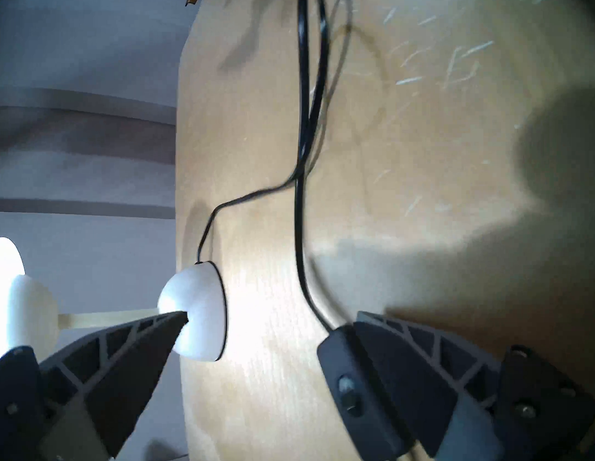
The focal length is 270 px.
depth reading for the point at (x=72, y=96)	5 ft.
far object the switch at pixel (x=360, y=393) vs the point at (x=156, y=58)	The point at (x=156, y=58).
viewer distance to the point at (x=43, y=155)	5 ft.
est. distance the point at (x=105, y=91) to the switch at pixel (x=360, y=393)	7 ft.
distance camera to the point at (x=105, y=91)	5 ft.
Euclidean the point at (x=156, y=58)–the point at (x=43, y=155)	4 ft.
